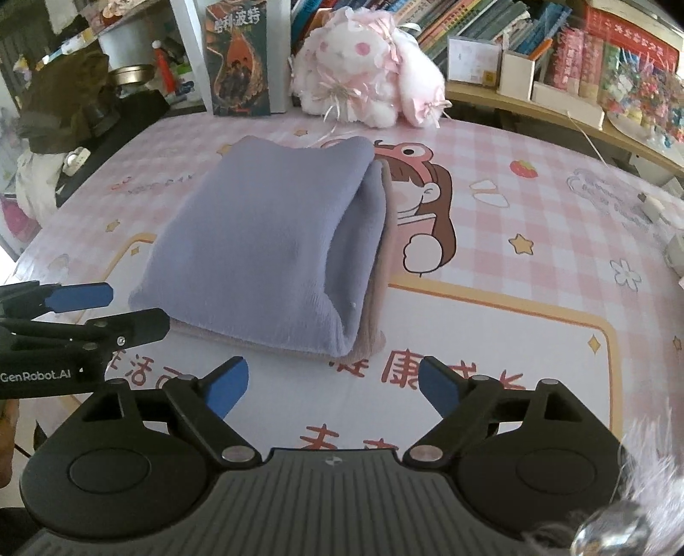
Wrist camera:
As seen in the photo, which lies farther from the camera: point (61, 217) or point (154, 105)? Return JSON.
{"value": "point (154, 105)"}
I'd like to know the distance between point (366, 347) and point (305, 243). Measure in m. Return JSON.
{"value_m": 0.077}
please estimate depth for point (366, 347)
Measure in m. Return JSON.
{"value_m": 0.204}
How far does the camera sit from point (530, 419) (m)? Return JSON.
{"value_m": 0.061}
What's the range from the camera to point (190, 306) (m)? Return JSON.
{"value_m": 0.212}
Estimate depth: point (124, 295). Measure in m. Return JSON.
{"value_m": 0.277}
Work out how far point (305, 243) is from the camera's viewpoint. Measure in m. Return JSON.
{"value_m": 0.202}
